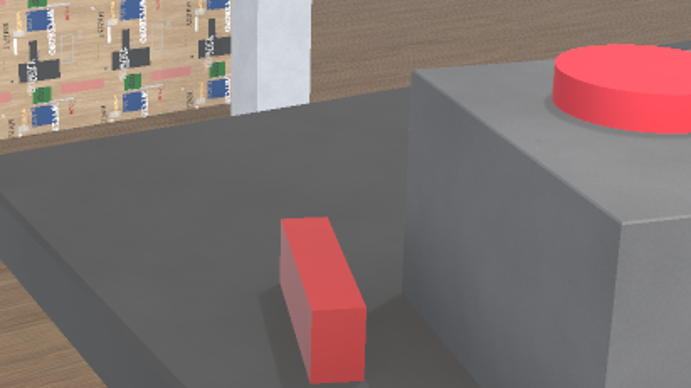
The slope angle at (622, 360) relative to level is 90 degrees.
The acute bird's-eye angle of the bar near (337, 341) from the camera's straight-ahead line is 11 degrees.
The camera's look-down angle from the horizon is 22 degrees.
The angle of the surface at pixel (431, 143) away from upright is 0 degrees.
